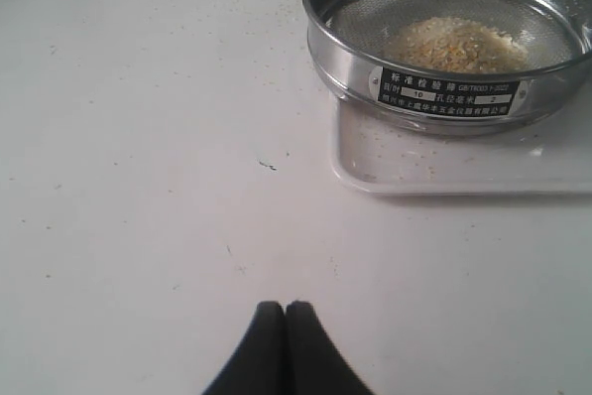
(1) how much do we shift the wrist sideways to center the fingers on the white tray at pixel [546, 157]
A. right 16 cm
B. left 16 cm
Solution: A
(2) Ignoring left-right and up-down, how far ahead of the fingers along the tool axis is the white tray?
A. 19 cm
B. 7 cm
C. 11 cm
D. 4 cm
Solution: A
